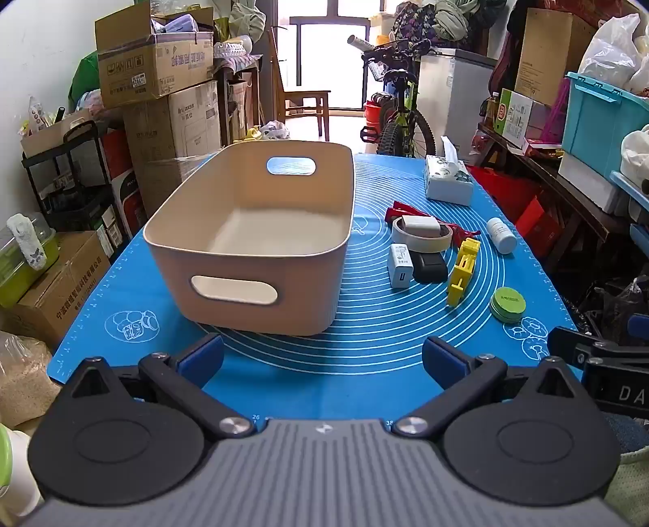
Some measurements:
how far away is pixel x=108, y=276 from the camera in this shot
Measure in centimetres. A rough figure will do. 38
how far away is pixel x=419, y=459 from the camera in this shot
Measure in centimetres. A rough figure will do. 5
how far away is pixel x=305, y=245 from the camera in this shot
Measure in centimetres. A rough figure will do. 44
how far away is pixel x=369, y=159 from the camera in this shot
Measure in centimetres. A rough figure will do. 72
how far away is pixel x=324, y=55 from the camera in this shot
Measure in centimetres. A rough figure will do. 269
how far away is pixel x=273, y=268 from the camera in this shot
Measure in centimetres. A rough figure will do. 24
